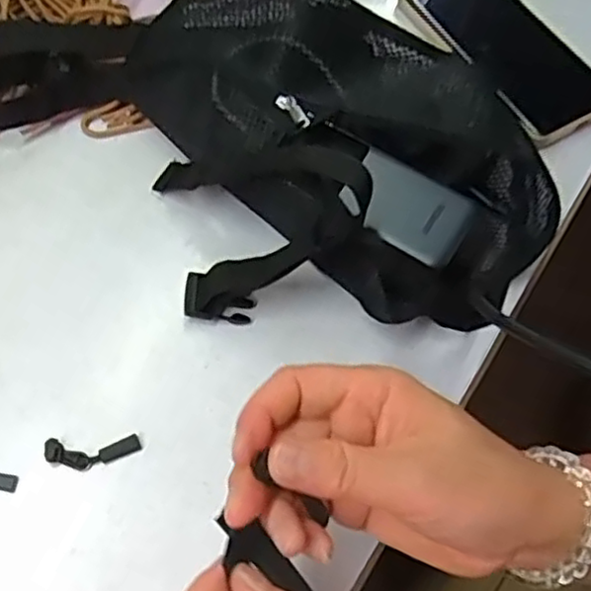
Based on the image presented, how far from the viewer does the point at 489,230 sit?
0.478m

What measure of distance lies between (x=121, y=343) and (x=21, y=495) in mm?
107

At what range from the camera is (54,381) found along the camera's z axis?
380 millimetres

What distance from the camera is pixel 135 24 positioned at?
0.484 meters

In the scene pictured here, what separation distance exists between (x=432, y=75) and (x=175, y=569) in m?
0.357

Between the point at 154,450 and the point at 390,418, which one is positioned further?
the point at 154,450

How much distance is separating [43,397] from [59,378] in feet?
0.049

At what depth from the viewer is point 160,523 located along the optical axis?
35.5cm

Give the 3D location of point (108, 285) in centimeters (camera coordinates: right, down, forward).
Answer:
(-12.0, -0.6, 41.9)

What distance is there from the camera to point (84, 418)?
37.3cm

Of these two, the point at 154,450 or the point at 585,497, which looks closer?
the point at 585,497

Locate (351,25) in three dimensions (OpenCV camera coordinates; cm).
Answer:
(3.2, -17.7, 48.5)

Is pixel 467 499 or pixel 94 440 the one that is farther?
pixel 94 440

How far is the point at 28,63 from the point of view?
1.478 feet

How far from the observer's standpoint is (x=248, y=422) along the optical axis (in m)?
0.268

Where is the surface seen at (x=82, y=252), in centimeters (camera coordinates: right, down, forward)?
(-13.8, -2.7, 42.5)

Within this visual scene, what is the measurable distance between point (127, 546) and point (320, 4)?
365 millimetres

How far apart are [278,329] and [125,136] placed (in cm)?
17.6

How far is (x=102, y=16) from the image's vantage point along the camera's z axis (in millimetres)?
470

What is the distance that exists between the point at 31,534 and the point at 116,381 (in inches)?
3.89

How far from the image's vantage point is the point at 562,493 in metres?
0.279
